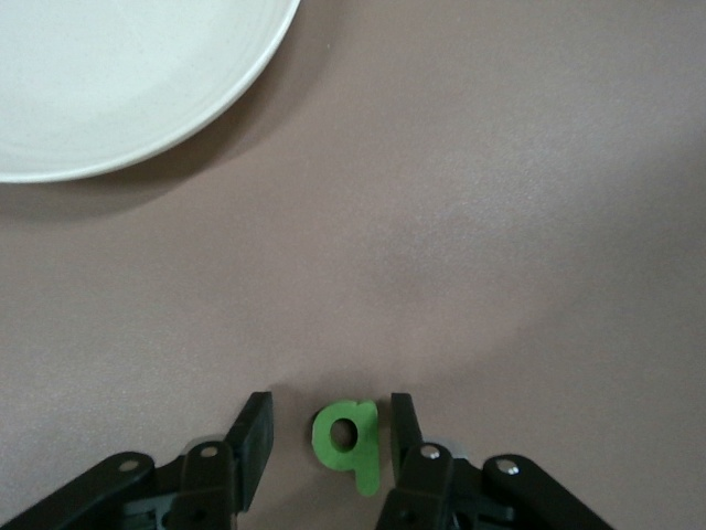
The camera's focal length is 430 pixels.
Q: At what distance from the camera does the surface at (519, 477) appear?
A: approx. 0.103 meters
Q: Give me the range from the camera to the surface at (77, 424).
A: approx. 0.157 meters
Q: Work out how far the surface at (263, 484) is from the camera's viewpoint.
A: approx. 0.157 meters
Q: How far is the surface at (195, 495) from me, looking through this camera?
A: approx. 0.091 meters
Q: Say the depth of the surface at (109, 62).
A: approx. 0.171 meters
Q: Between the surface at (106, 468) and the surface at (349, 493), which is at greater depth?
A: the surface at (349, 493)
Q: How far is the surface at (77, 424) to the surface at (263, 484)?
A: approx. 0.072 meters
